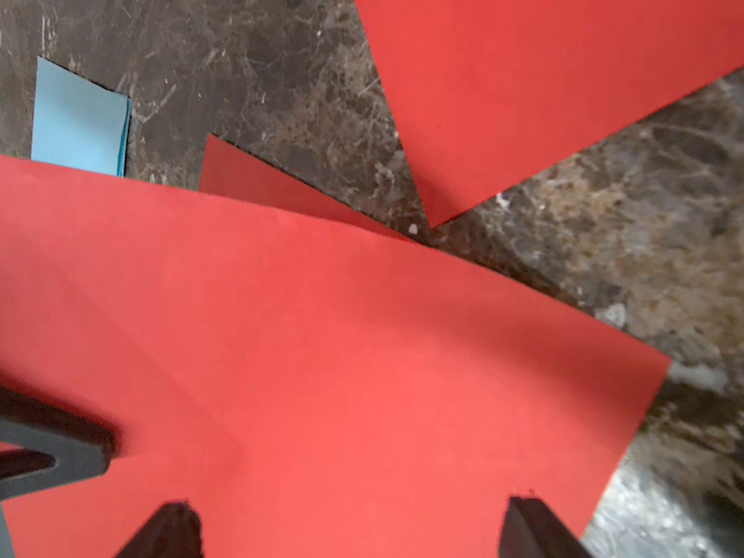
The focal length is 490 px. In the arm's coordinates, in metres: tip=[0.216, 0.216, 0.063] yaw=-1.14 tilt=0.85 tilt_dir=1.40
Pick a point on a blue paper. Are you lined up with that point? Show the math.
Blue paper: pixel (78, 111)
Where the gripper would land if lowered vertically: (485, 442)
Offset right in the image ≈ -0.309 m
Offset up in the image ≈ 0.132 m
Image right, in the arm's axes = (cos(yaw), sin(yaw)) = (cos(-1.14), sin(-1.14)) = (0.418, -0.909)
Image up, in the arm's axes = (-sin(yaw), cos(yaw)) = (0.909, 0.418)
Move = offset right × image right + offset up × image up = -0.309 × (0.418, -0.909) + 0.132 × (0.909, 0.418) = (-0.009, 0.336) m
Goal = tip + move = (0.216, 0.216) + (-0.009, 0.336) = (0.207, 0.552) m
Length of the move = √((-0.009)² + 0.336²) = 0.336 m
Lined up (within 0.02 m)? 0.336 ≥ 0.02, so no
